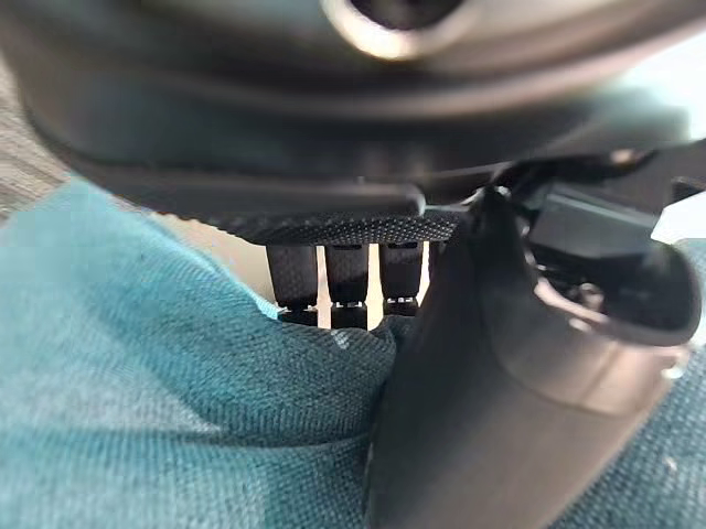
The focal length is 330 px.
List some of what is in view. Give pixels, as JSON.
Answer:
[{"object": "teal cloth", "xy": [156, 386]}]

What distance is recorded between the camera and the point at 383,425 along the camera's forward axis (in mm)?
85

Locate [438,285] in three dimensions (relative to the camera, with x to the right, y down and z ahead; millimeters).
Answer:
(15, 2, 73)

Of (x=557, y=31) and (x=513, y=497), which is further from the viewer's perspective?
(x=513, y=497)

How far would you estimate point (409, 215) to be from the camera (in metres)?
0.07

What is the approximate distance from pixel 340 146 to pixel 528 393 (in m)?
0.05

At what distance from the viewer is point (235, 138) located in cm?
5.2

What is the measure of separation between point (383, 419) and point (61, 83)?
88 millimetres

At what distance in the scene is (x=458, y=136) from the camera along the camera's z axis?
5.1 centimetres

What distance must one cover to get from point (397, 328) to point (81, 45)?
0.305 feet

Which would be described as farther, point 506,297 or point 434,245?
point 434,245

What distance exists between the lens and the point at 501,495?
0.214 feet

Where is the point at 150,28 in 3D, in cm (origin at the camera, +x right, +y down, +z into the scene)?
(-2.6, -3.0, 4.0)

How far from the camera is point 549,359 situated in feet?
0.17

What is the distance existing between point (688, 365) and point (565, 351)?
0.05 m

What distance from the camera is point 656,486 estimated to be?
0.07 m

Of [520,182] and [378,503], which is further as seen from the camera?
[378,503]

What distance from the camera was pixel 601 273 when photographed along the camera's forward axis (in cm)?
6.0
